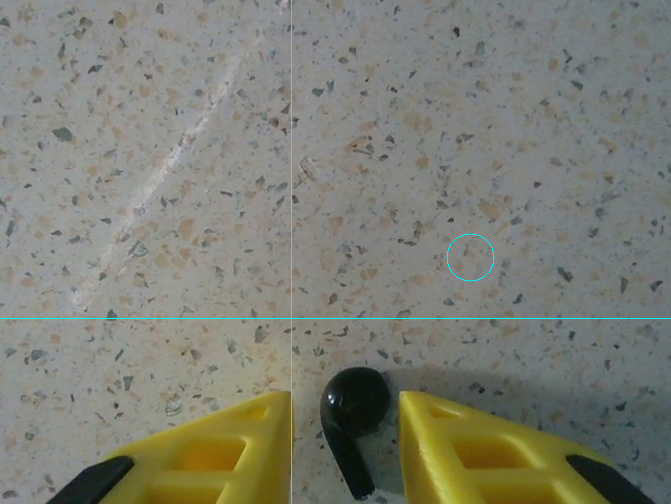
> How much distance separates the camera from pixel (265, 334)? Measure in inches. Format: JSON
{"value_in": 4.2}
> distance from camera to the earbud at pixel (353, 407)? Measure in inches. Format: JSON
{"value_in": 3.9}
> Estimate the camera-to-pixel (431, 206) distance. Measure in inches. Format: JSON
{"value_in": 4.1}
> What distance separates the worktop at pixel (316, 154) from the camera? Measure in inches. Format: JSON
{"value_in": 4.1}
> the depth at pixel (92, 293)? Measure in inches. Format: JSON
{"value_in": 4.3}
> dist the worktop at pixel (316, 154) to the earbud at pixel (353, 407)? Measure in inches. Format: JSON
{"value_in": 2.4}
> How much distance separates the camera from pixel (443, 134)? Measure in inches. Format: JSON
{"value_in": 4.1}
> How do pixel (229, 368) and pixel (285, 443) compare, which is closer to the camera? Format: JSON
{"value": "pixel (285, 443)"}
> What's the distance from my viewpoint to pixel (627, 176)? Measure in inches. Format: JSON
{"value_in": 4.0}
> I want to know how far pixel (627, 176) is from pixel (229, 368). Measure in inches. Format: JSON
{"value_in": 4.3}
